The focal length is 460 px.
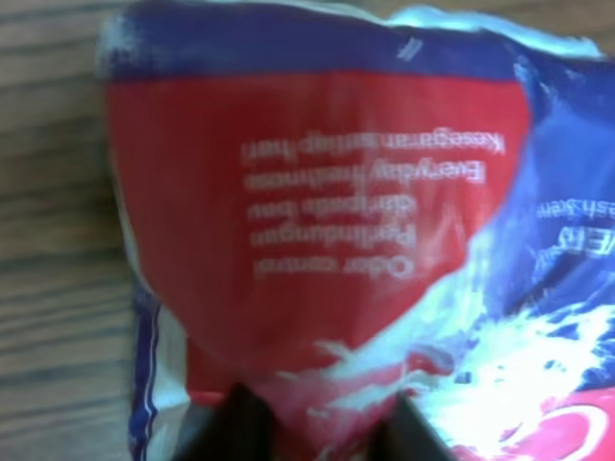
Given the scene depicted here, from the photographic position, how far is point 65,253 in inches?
4.39

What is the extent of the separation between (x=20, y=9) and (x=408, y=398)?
0.11 meters

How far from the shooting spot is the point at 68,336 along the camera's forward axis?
0.12m

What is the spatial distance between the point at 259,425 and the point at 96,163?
2.88 inches

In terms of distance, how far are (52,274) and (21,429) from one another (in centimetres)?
4.3

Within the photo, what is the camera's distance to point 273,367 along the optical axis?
0.235 ft

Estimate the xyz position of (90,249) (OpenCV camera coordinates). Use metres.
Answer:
(-0.053, 0.005, 0.113)

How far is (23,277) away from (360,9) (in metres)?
0.11

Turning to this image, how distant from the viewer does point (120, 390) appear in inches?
4.83

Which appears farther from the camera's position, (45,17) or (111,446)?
(111,446)

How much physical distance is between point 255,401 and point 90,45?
8.5cm

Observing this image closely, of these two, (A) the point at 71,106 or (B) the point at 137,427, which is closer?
(A) the point at 71,106

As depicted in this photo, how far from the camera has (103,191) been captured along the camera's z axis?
0.363 feet

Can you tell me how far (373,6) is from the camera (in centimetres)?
11.6

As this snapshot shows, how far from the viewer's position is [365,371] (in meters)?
0.07

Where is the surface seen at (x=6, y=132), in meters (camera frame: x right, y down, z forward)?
(-0.068, -0.022, 0.103)

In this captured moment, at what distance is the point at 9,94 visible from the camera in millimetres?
101

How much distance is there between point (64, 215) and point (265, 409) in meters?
0.07

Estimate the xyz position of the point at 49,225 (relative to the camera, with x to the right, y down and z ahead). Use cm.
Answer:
(-6.1, -0.1, 10.9)

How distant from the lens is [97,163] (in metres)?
0.11

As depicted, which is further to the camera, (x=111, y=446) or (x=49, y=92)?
(x=111, y=446)
